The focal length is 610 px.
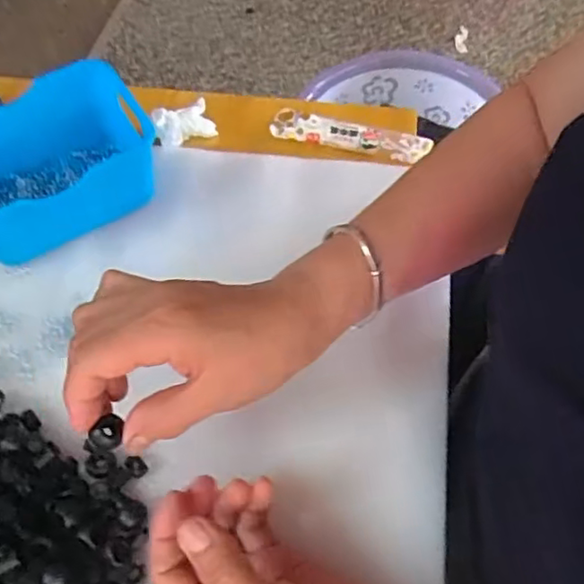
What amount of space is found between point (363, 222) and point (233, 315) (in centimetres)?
10.5

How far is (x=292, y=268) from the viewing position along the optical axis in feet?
1.080

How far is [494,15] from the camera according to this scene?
1.367 meters

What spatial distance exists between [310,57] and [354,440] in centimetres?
110.2

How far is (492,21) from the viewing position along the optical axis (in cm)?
135.5

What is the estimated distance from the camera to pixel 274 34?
136.5 centimetres

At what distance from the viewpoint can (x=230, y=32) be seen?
1.346 meters

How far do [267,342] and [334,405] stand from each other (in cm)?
10.8

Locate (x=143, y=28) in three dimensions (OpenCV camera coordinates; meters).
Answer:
(-0.319, -0.570, 1.357)

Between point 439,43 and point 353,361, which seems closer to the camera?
point 353,361

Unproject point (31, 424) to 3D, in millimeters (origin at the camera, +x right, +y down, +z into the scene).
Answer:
(-161, 83, 379)

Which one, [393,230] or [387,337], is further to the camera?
[387,337]

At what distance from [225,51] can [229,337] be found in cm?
116.6

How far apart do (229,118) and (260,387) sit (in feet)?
0.986

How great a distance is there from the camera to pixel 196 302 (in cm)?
28.8

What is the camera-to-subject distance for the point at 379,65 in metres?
0.849

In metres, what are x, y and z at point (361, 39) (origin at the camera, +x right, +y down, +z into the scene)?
(0.151, -0.546, 1.341)

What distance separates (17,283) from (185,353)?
21.6 cm

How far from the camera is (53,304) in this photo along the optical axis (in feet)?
1.418

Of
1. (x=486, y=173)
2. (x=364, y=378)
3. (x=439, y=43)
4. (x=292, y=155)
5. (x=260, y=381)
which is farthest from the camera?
(x=439, y=43)

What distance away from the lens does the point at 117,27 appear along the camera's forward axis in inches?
52.89

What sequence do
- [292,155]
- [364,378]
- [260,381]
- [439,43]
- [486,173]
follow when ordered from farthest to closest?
[439,43], [292,155], [364,378], [486,173], [260,381]

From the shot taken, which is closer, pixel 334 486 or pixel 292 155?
pixel 334 486
